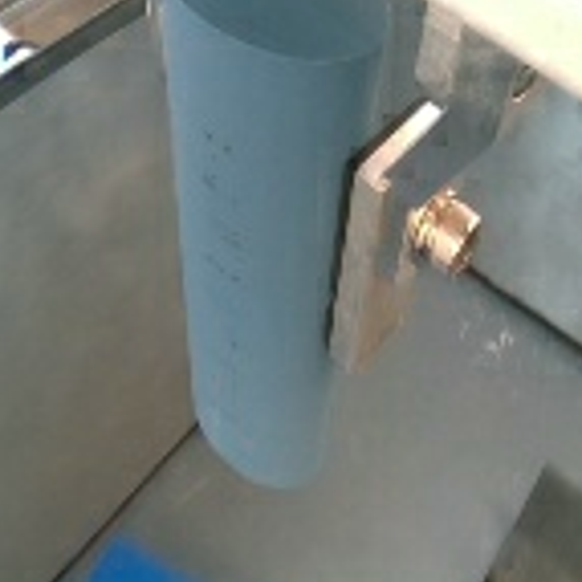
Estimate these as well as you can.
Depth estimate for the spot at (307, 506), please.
The camera is 17.5 inches from the spot at (307, 506).
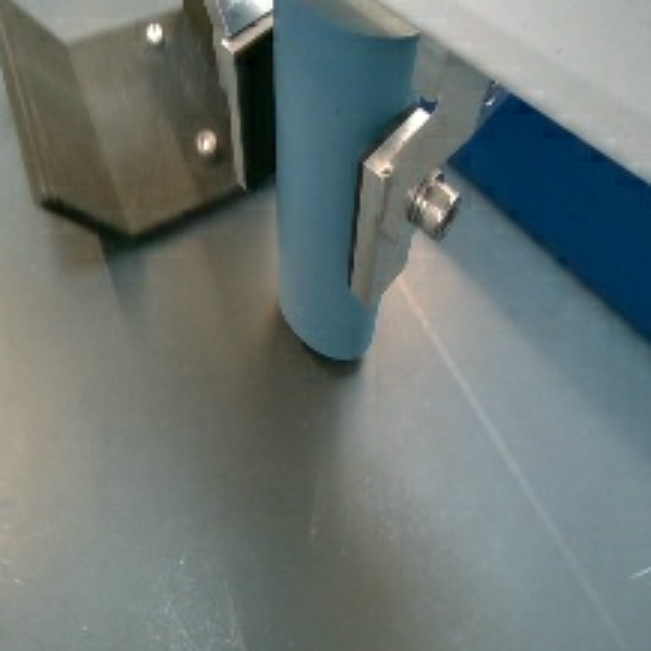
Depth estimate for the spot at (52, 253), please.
The camera is 7.8 inches from the spot at (52, 253).
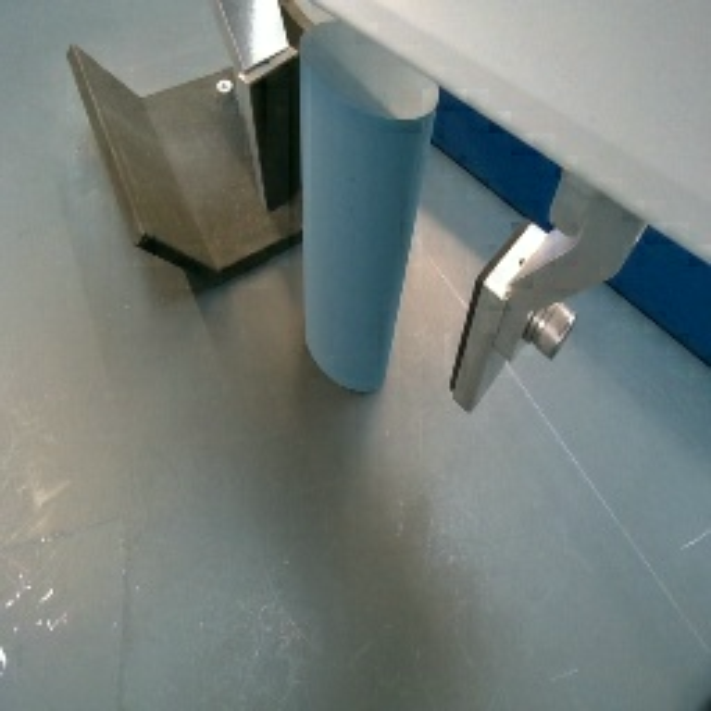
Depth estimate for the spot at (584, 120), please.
The camera is 2.5 inches from the spot at (584, 120).
